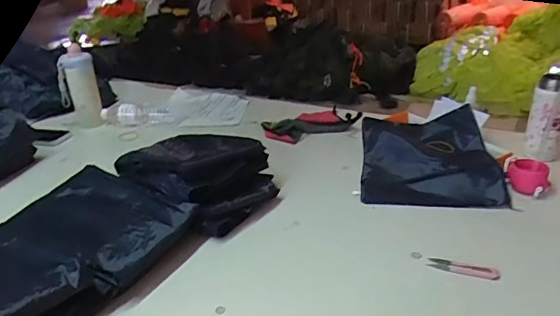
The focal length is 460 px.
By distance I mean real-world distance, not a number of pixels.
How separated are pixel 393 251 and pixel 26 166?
89.1 cm

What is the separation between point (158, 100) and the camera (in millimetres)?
1614

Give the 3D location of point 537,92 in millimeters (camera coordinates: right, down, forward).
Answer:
(568, -143, 1014)

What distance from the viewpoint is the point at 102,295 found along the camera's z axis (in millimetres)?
677

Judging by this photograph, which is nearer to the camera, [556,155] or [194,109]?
[556,155]

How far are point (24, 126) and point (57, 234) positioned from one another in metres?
0.510

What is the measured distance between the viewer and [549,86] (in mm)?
991

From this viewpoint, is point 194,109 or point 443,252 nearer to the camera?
point 443,252

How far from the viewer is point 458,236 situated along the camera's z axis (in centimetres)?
90.3

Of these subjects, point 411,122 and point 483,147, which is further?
point 411,122

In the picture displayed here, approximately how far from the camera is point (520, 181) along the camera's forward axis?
0.902 m

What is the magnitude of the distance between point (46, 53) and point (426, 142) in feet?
4.002

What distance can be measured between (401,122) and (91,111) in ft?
2.842

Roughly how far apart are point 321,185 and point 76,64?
0.788 m

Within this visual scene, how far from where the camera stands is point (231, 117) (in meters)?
1.373

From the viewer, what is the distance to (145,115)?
1303mm

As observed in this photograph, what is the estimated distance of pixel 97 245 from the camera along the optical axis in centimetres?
72.0

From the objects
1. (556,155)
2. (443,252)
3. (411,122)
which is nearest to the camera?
(443,252)

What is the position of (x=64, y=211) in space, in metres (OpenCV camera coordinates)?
(-0.365, 0.090, 0.778)

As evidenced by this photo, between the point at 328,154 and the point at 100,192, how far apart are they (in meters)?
0.500

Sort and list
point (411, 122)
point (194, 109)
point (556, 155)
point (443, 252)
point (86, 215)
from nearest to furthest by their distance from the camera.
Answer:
point (86, 215), point (443, 252), point (556, 155), point (411, 122), point (194, 109)

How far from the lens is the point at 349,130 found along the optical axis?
123.6cm

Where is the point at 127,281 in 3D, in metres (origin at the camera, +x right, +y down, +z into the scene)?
(-0.230, 0.185, 0.692)
